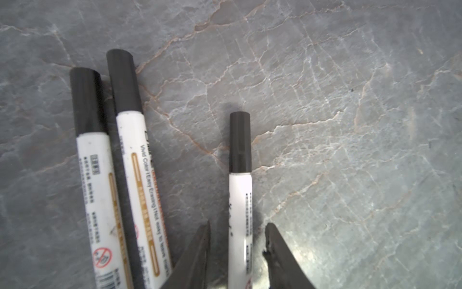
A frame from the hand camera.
Input: In the camera image, does the black pen cap @ column 121, row 65 fail to be on the gripper's left?
Output: No.
Input: Would shoving the black pen cap @ column 121, row 65 rightward bring it closer to the middle of the picture?
Output: Yes.
